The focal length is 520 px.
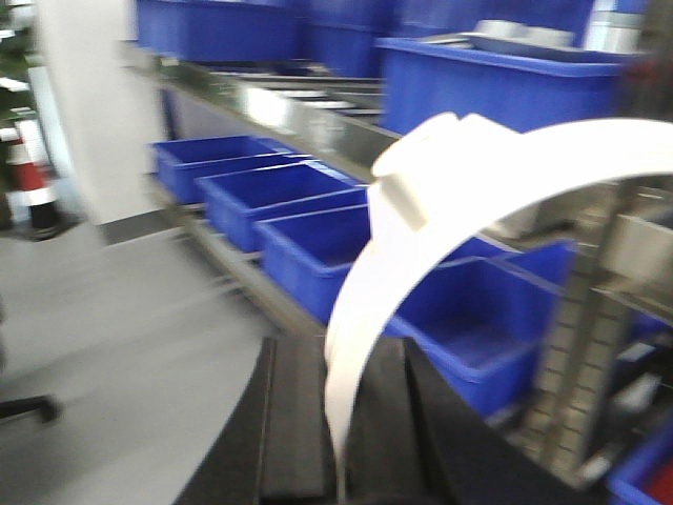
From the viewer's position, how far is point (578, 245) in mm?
719

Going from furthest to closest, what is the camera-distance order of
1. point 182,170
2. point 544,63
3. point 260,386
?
1. point 182,170
2. point 544,63
3. point 260,386

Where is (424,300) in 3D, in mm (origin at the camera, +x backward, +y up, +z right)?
(-1363, -170, 233)

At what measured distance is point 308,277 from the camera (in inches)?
52.15

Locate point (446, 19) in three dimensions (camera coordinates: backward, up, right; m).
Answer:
(-1.380, 0.568, 0.293)

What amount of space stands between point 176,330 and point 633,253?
1549mm

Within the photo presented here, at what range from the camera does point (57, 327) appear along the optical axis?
1.902m

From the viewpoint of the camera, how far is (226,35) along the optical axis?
163.3 centimetres

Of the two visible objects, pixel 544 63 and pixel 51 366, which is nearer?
pixel 544 63

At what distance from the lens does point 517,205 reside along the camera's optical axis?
90 millimetres

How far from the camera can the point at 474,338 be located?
54.06 inches

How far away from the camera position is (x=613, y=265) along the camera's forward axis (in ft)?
2.386

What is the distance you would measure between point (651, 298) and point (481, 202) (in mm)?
672

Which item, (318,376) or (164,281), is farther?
(164,281)

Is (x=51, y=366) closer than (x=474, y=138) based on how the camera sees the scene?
No

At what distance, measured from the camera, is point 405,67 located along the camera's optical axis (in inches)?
35.92

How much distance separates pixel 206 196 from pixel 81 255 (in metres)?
0.892

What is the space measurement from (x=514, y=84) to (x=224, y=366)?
50.82 inches

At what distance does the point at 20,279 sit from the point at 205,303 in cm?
83.6

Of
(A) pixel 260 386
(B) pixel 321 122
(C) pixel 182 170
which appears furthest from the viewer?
(C) pixel 182 170

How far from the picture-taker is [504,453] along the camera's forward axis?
77 mm

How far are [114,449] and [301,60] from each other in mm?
1357

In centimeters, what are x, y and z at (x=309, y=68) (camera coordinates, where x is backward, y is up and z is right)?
(-179.1, 57.1, -8.7)
